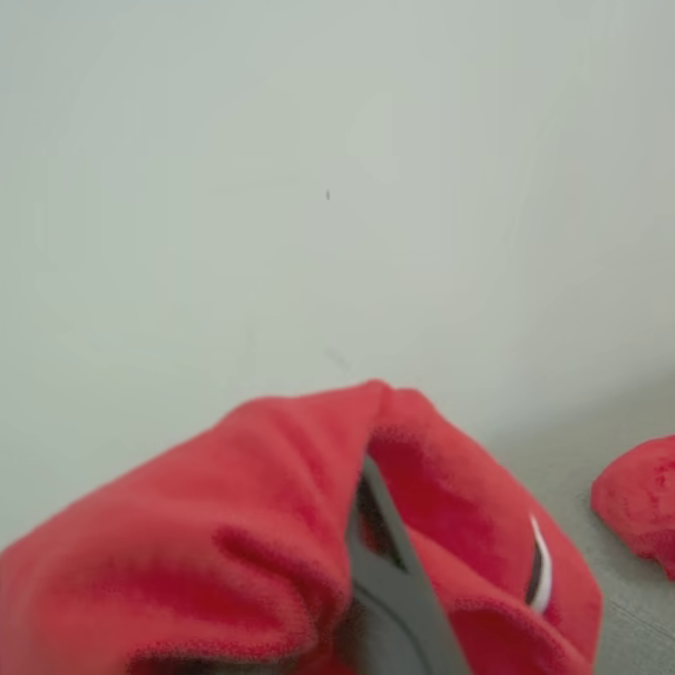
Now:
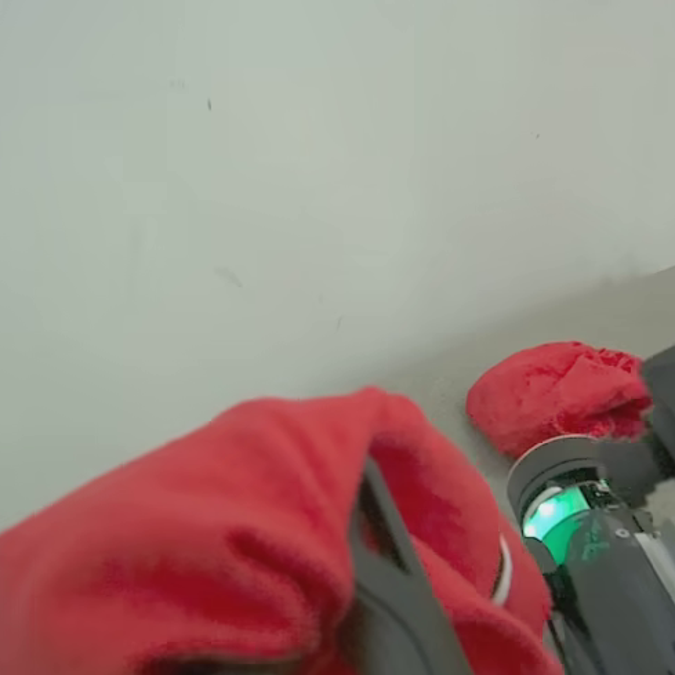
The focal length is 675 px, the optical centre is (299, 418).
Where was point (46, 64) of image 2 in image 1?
[175, 161]
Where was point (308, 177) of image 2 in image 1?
[418, 260]
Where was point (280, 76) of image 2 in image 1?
[395, 164]
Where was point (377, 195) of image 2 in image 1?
[485, 276]
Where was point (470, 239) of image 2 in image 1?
[576, 317]
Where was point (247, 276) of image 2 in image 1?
[355, 359]
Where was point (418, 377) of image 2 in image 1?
[528, 463]
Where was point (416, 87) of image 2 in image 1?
[526, 169]
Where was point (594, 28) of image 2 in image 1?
out of view
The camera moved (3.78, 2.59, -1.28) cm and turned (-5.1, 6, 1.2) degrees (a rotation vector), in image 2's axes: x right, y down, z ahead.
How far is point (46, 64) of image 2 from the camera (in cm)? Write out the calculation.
In image 1: (175, 161)
Lens distortion: too large to triangulate
Depth ≈ 50.4 cm
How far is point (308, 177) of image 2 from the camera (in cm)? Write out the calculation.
In image 1: (418, 260)
Lens distortion: small
With the camera's turn undone = (418, 260) rotated by (5.1, -6, -1.2) degrees = (344, 196)
Parallax in x = 344 - 308 = 36 px
Pixels from centre = 344 - 299 = 45 px
Depth = (focal length · move right - pixels from centre · move ahead) / parallax = (675 · 3.78 - 45 · (-1.28)) / 36 = (2551.5 - (-57.6)) / 36 = 2609.1 / 36 = 72.5 cm
